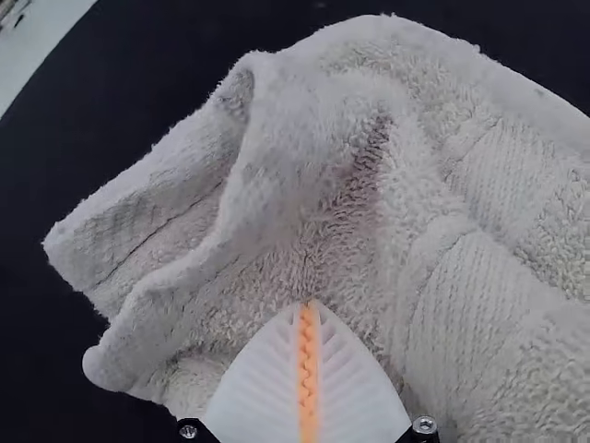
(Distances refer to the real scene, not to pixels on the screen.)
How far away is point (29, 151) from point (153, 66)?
5.44 inches

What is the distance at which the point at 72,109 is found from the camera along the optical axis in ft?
1.03

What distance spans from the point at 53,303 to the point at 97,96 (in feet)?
0.48

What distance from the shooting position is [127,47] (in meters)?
0.32

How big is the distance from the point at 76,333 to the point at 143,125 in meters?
0.11

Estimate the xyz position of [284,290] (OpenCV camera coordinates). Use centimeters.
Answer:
(-0.5, 1.6, 14.1)

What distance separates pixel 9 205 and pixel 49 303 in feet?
0.43

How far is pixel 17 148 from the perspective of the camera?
0.35 m

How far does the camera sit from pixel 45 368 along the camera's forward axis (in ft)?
0.67

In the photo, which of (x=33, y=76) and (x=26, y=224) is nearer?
(x=26, y=224)

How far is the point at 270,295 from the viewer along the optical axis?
141 millimetres

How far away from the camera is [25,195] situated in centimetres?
29.8

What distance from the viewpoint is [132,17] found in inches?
13.51

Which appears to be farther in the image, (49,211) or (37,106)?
(37,106)

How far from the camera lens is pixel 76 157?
0.28 m

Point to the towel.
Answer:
[313,166]

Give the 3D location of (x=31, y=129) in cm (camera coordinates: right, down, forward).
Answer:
(-21.9, -8.4, 34.9)
